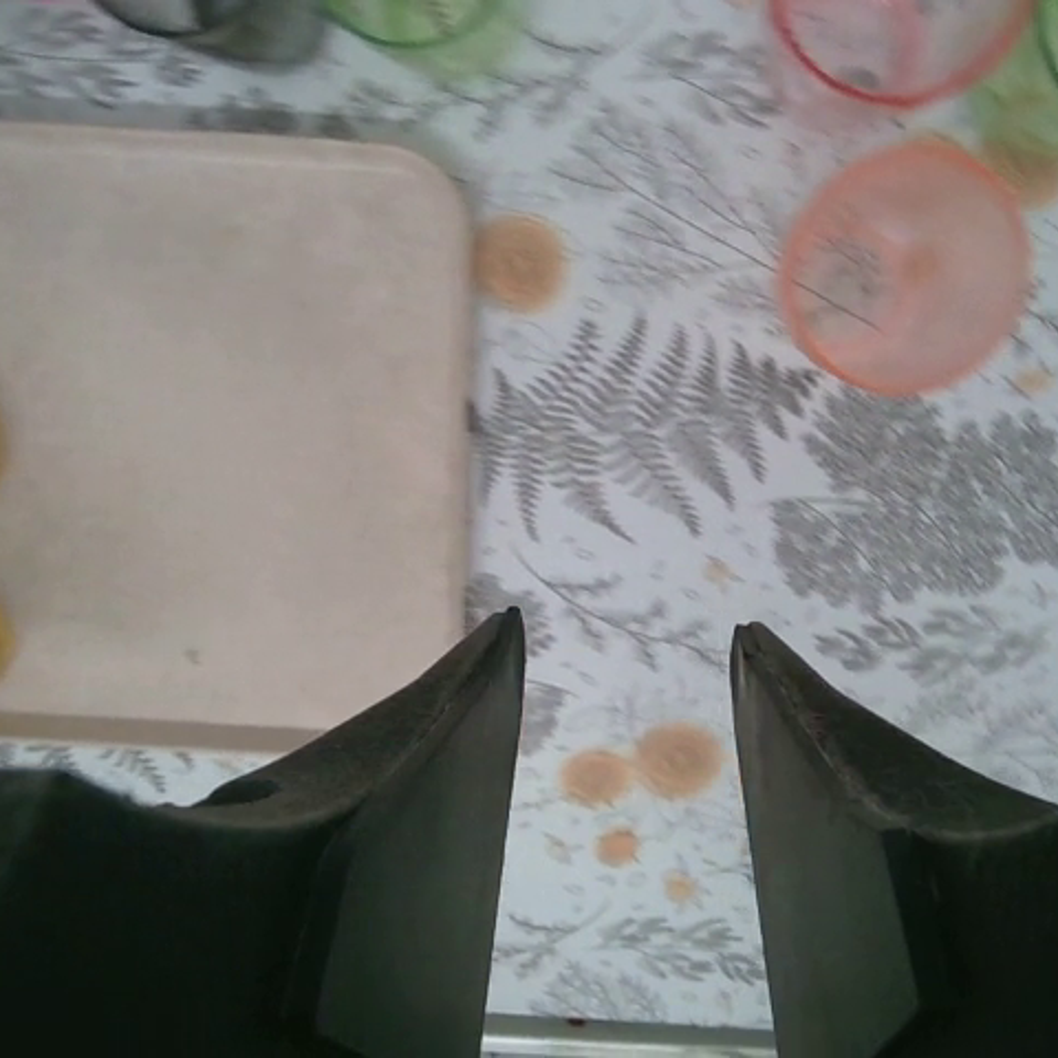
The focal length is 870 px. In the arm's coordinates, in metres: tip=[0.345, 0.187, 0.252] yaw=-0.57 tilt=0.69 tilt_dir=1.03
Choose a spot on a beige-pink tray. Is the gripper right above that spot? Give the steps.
Beige-pink tray: pixel (192, 422)
Where the gripper would land: (649, 472)
Gap right in the picture ≈ -0.199 m
Gap up in the picture ≈ 0.022 m
Picture right, in the arm's axes = (cos(yaw), sin(yaw)) = (cos(-0.57), sin(-0.57)) = (0.842, -0.540)
Picture up, in the arm's axes = (-sin(yaw), cos(yaw)) = (0.540, 0.842)
Move = gap right × picture right + gap up × picture up = -0.199 × (0.842, -0.540) + 0.022 × (0.540, 0.842) = (-0.156, 0.126) m
Target = tip + move = (0.345, 0.187) + (-0.156, 0.126) = (0.189, 0.313) m
Length of the move = √((-0.156)² + 0.126²) = 0.201 m
Lined up (within 0.02 m)? 0.201 ≥ 0.02, so no
